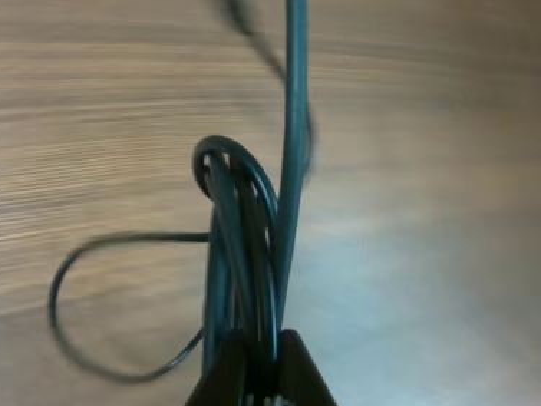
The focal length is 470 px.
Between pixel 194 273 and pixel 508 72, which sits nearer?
pixel 194 273

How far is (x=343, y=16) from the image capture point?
398mm

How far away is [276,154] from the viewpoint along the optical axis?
1.107 ft

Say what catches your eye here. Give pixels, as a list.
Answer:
- strands (244, 235)

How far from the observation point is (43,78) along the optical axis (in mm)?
268

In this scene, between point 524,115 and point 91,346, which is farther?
point 524,115

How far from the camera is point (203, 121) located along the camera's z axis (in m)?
0.31

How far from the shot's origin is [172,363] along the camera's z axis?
0.901 ft

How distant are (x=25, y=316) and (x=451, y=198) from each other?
0.35 metres

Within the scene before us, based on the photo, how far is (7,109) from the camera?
25.6 cm

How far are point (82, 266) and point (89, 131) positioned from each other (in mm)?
80

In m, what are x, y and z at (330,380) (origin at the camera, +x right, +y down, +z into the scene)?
(0.041, 0.122, 0.324)

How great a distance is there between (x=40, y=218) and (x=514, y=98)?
479 millimetres

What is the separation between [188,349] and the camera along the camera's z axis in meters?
0.28

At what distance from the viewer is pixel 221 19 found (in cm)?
33.6

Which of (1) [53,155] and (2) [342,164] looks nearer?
(1) [53,155]

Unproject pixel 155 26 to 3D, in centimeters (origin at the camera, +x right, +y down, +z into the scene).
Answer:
(-7.8, -11.9, 31.0)

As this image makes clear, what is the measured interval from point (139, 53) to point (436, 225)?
278 millimetres
